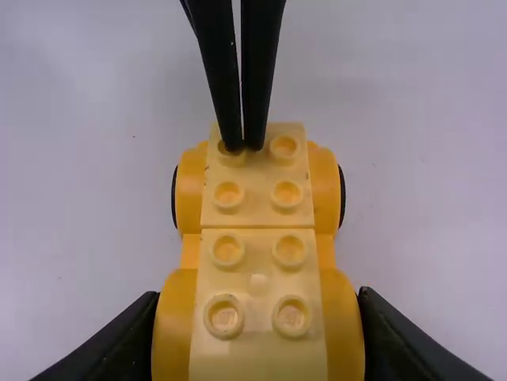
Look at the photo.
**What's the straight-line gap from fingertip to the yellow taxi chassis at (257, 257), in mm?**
Around 23 millimeters, I'd say.

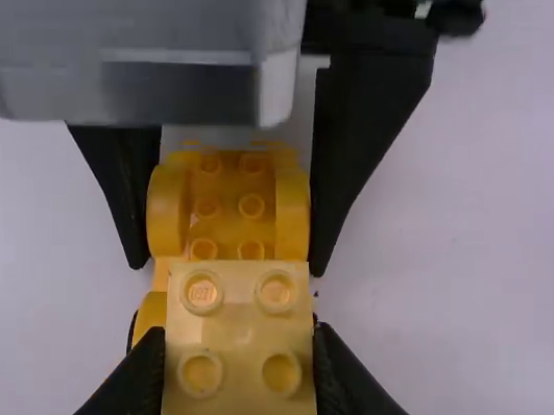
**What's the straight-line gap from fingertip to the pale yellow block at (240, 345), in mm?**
Around 5 millimeters, I'd say.

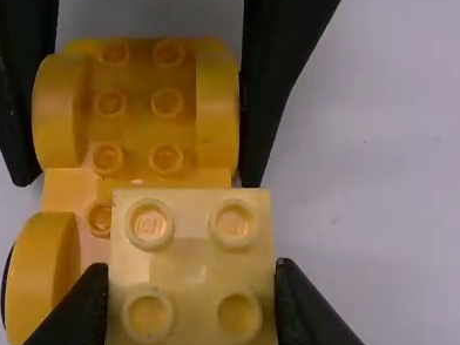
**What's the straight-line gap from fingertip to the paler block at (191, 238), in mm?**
Around 12 millimeters, I'd say.

